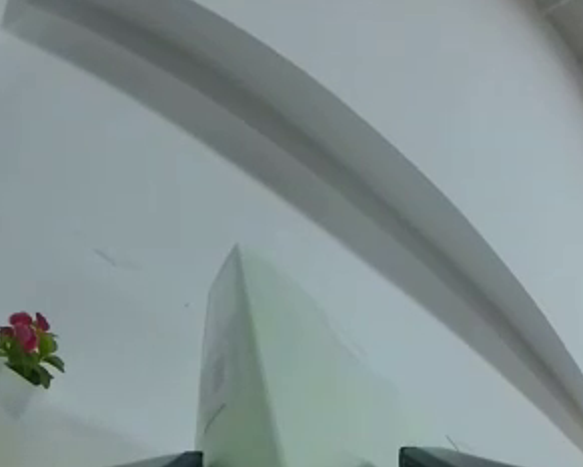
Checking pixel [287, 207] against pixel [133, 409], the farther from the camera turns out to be pixel [287, 207].
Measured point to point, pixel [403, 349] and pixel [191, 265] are 54.9 centimeters apart.
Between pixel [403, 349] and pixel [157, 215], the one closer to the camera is pixel [157, 215].
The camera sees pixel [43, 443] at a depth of 37.1 centimeters.
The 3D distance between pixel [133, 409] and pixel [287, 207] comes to 52.0 centimeters.
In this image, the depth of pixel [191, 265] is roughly 57.5 centimeters.
